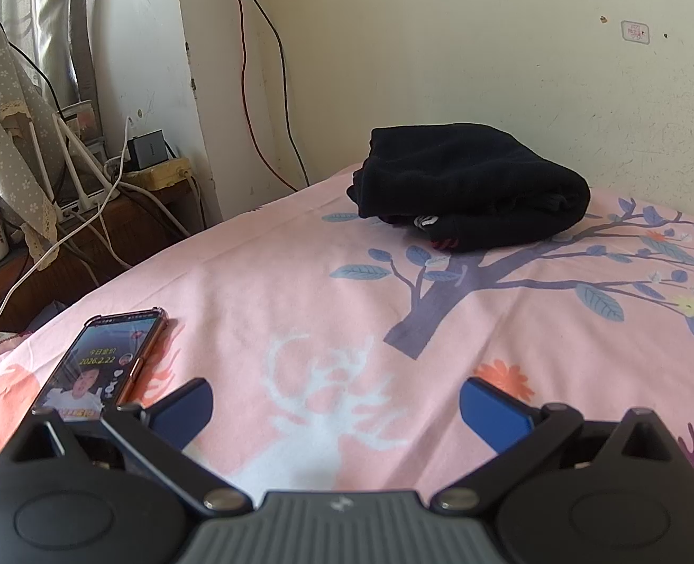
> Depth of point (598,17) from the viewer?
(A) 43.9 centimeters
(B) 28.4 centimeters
(B)
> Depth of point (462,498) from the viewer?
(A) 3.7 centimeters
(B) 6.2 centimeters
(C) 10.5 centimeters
(B)
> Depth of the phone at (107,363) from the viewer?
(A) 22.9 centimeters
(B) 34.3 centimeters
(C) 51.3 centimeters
(A)
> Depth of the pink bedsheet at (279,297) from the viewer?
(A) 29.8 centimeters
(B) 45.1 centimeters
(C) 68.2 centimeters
(A)
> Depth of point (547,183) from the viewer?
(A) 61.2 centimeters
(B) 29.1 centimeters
(B)
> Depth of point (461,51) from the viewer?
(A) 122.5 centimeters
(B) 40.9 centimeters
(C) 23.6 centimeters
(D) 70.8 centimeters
(B)
